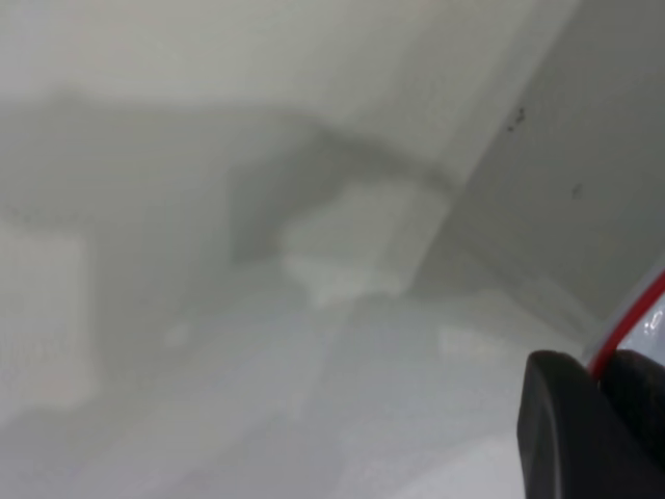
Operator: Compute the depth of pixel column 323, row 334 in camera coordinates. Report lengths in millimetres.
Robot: roughly 184 mm
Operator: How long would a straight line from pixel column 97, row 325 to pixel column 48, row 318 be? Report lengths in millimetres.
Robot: roughly 12 mm
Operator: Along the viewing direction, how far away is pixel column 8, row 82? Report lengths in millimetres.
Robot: roughly 154 mm
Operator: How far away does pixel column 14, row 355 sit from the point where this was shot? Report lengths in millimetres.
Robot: roughly 161 mm
